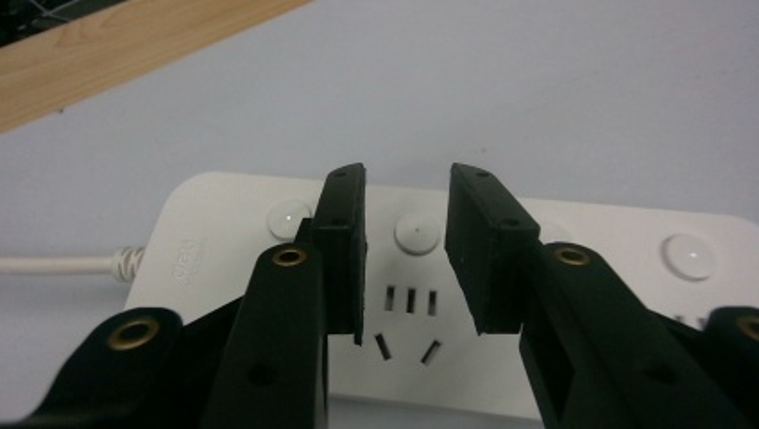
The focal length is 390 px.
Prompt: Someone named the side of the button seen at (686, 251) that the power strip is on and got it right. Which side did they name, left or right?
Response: left

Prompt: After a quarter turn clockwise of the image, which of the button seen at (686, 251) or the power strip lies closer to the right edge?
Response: the button

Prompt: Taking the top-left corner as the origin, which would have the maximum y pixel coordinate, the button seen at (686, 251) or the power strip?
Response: the power strip

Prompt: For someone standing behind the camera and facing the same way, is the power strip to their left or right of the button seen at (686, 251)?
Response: left

